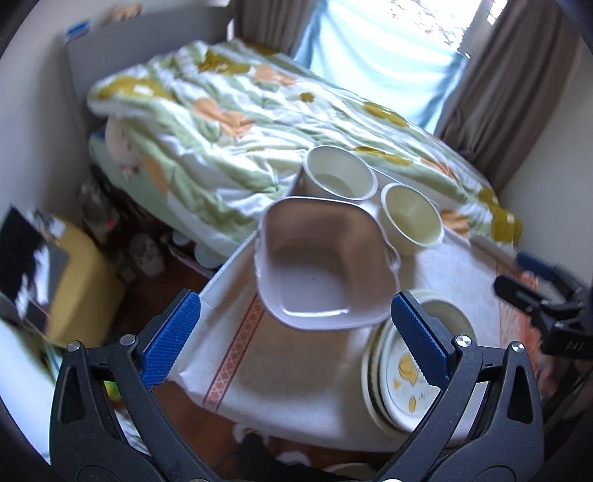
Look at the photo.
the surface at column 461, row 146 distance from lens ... 44 inches
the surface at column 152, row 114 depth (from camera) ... 18 inches
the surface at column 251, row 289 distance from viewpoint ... 9 inches
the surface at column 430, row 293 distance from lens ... 10 inches
